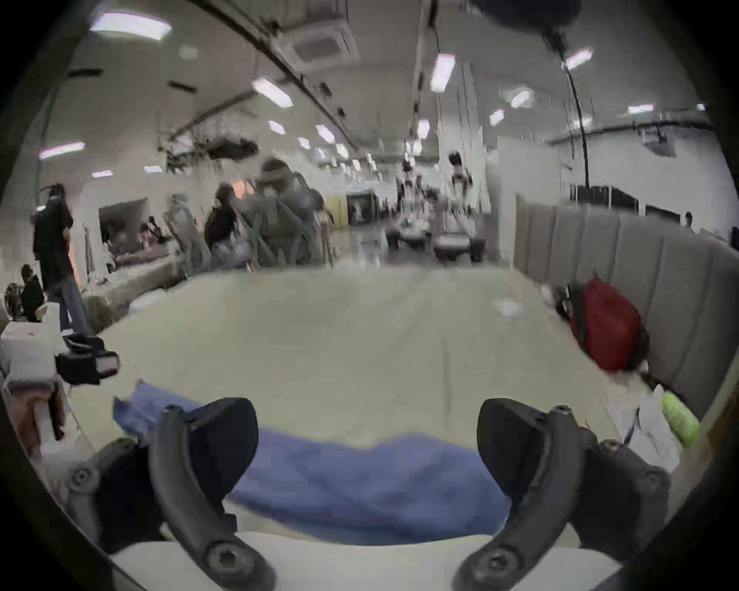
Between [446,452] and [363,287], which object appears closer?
[446,452]

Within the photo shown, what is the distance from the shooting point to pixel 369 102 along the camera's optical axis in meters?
5.311

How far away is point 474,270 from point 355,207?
6468mm

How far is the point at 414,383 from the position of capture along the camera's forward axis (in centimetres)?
37.8

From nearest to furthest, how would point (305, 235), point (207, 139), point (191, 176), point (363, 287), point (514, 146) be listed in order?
1. point (363, 287)
2. point (305, 235)
3. point (514, 146)
4. point (207, 139)
5. point (191, 176)

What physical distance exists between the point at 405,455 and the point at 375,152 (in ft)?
26.540

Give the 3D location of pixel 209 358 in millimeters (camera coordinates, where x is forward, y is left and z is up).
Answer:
(440, 402, -157)

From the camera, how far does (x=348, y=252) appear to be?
3.951 metres

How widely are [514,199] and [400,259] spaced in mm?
2354

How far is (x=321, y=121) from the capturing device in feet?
18.130

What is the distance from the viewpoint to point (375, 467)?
0.228 m

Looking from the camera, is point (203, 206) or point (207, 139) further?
point (203, 206)

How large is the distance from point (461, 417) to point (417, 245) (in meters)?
3.625

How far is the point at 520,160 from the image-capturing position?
210.8 cm

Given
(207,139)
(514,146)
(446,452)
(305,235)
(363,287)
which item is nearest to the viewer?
(446,452)

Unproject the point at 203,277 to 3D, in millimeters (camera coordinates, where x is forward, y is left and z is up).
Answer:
(1184, 1099, 118)

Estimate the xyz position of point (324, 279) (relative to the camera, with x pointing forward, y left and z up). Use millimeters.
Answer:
(959, 199, 71)

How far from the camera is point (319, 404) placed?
0.339 meters

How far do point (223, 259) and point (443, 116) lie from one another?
6.035 metres

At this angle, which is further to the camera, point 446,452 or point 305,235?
point 305,235

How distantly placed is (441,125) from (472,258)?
4314 millimetres

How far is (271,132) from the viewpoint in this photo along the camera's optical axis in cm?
561.7

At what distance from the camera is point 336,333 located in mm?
550
